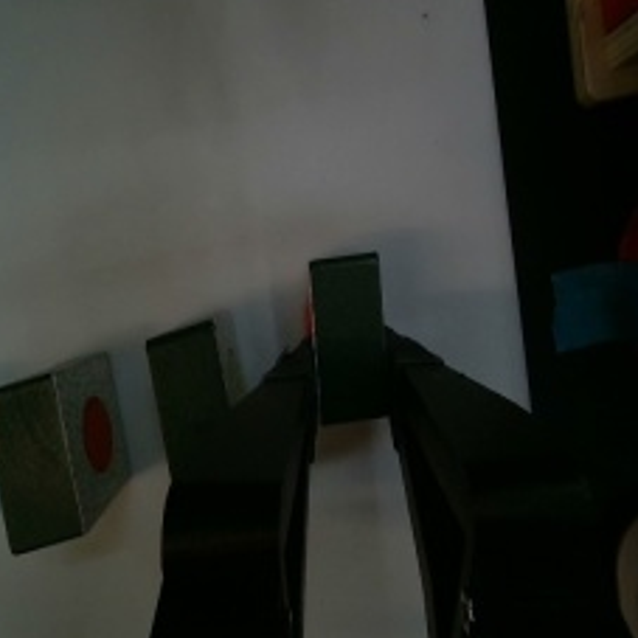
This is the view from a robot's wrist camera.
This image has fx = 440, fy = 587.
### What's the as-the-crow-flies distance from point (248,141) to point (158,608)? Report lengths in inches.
4.7 in.

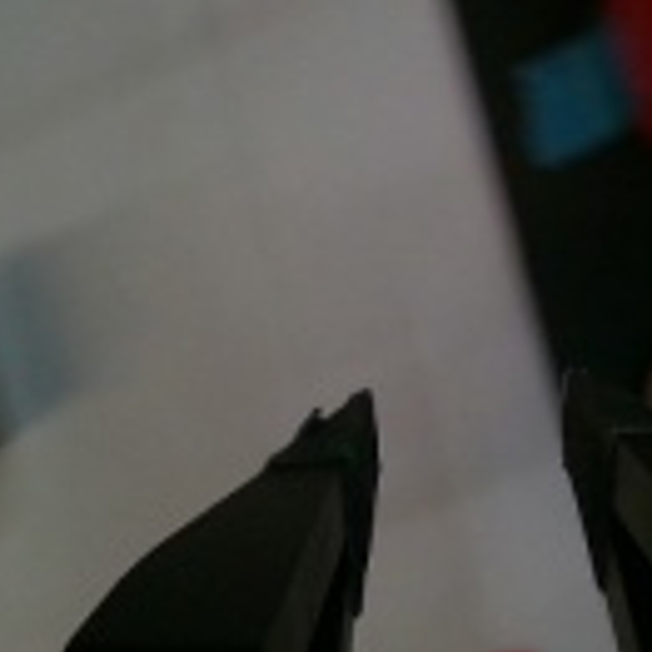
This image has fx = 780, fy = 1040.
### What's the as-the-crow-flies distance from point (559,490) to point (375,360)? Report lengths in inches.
2.4 in.

